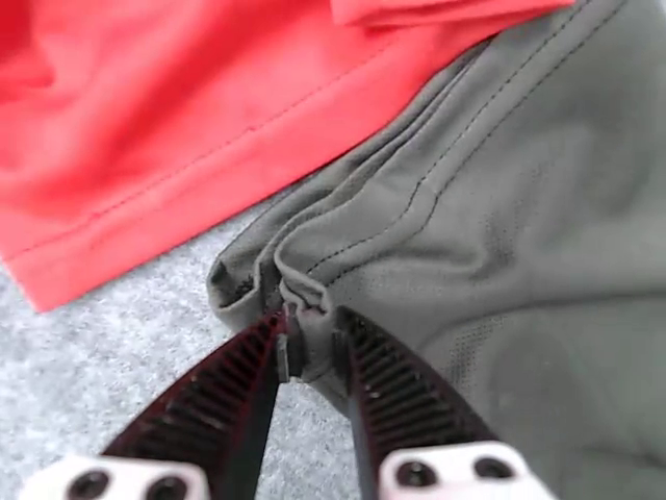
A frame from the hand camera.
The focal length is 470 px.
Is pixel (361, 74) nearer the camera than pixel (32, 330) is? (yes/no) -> Yes
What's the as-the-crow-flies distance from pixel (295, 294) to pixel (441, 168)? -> I get 5.3 cm.
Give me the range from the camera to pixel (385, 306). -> The depth is 13.8 cm.
